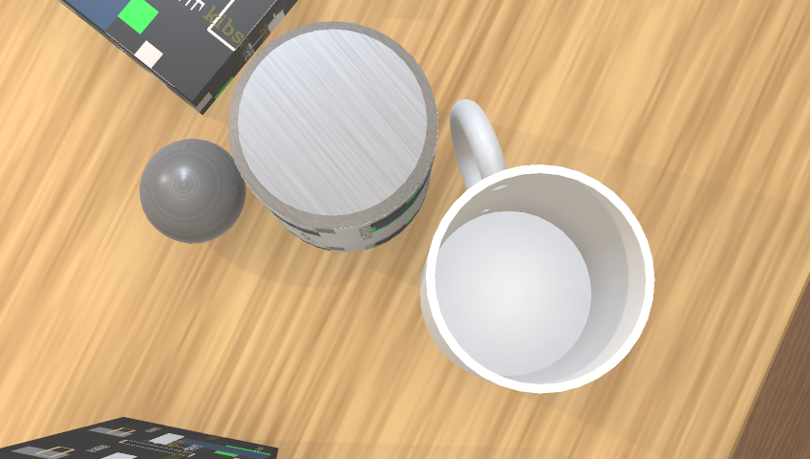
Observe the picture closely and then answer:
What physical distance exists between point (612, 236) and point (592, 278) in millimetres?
70

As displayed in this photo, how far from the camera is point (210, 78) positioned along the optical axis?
0.484 metres

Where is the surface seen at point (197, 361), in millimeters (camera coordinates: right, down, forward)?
(-91, 58, 498)

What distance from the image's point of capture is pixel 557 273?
49.8cm

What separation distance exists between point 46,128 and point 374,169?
0.618 feet

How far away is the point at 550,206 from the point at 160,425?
0.628ft

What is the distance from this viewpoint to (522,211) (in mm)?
499

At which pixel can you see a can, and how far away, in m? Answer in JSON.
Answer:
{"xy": [335, 134], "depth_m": 0.397}

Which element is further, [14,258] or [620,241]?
[14,258]

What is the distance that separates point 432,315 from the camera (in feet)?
1.267

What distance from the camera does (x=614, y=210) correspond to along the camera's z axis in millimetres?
396

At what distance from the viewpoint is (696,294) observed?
502 millimetres

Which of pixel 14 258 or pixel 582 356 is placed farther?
pixel 14 258

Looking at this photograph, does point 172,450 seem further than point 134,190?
No

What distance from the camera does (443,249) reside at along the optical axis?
49.9 centimetres

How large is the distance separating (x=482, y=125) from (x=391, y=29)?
0.121 metres

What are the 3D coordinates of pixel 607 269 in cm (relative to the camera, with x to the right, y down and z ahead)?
(8.1, 1.6, 45.5)

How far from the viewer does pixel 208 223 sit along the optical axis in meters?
0.468
